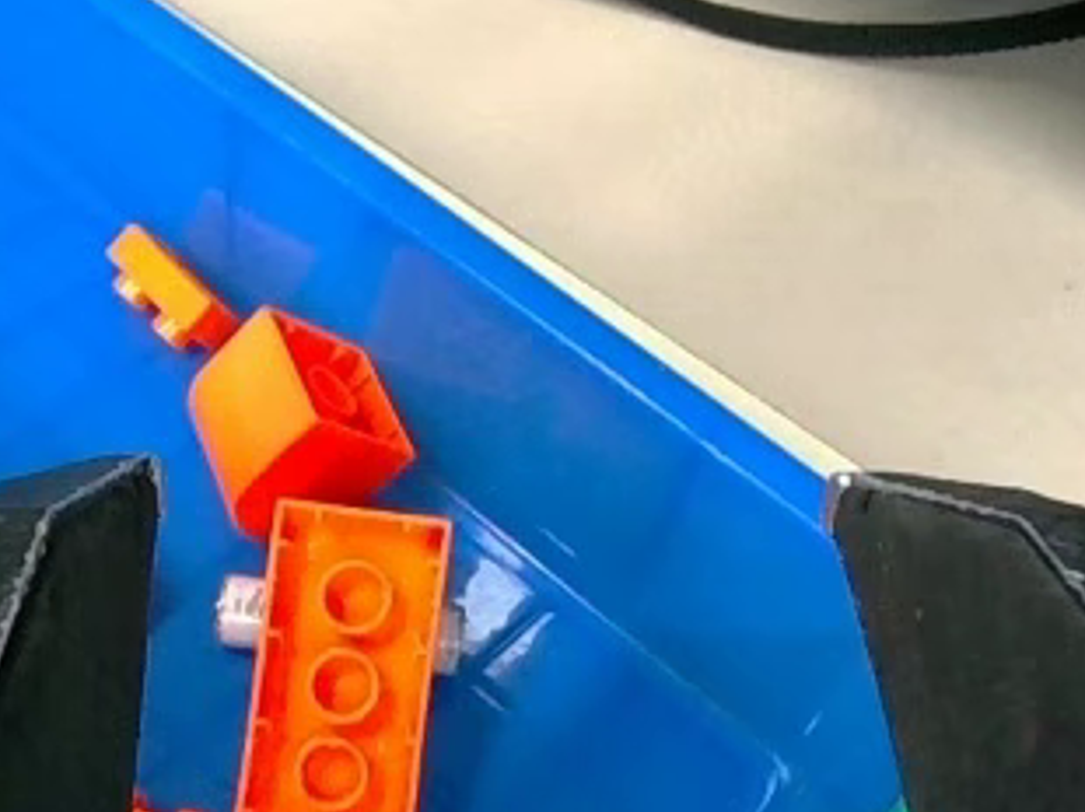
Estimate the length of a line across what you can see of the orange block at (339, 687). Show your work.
Real span ≈ 2.8 cm
Edge pixels: (256, 677), (430, 699)
Span in the image = √((430 − 256)² + (699 − 677)²) = 175 px
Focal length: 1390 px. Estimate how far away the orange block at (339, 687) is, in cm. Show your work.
Distance from the camera = focal length × real span ÷ span in the image = 1390 × 2.8 ÷ 175 = 22.2 cm
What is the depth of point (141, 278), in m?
0.281
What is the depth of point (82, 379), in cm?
27.4
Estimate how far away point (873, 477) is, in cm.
10.1
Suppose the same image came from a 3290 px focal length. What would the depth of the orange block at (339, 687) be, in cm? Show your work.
Distance from the camera = focal length × real span ÷ span in the image = 3290 × 2.8 ÷ 175 = 52.6 cm
